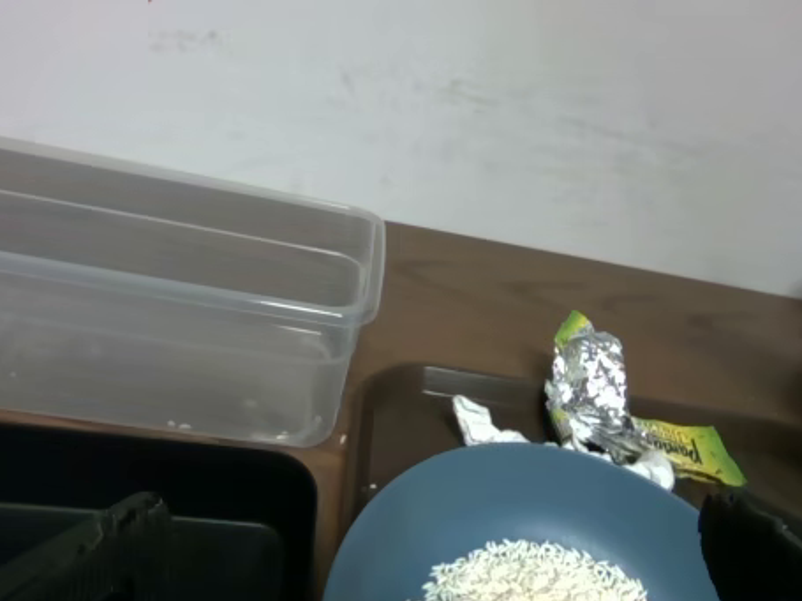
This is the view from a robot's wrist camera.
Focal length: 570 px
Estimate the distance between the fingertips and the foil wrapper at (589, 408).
The fingertips are 283 mm from the foil wrapper at (589, 408).
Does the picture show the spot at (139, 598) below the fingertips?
Yes.
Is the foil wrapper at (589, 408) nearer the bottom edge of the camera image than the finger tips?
No.
